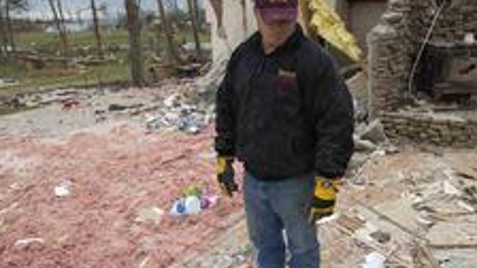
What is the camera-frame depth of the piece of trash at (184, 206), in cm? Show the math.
Edge pixels: (169, 208), (203, 204)
Real span parallel to the image plane: about 37.4 cm
Apparent span = sqrt((203 - 169)^2 + (208 - 204)^2) = 34 px
Focal length: about 420 px
Distance from the camera = focal length * real span / apparent span = 420 * 37.4 / 34 = 462.0 cm
